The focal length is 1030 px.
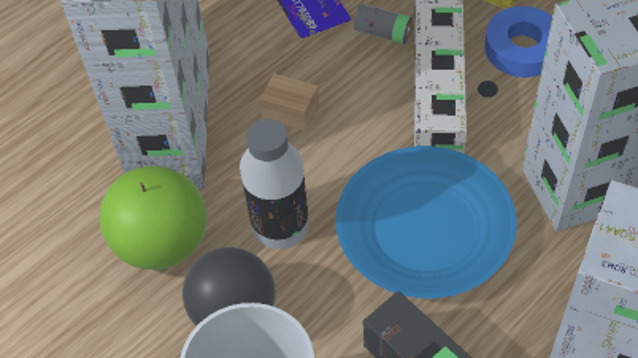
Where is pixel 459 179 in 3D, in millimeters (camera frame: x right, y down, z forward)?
(120, 1, 871)

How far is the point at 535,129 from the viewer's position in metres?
0.828

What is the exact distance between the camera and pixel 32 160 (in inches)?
36.12

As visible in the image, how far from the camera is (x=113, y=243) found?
804mm

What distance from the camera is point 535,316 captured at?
0.805 m

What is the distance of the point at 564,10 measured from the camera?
71.9 centimetres

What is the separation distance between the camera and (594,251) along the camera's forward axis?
0.629 meters

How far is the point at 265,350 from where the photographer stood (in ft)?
2.481

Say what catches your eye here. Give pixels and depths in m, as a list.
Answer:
- block [289,102]: 0.907 m
- battery [383,22]: 0.960 m

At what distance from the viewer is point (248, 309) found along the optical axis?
2.363 ft
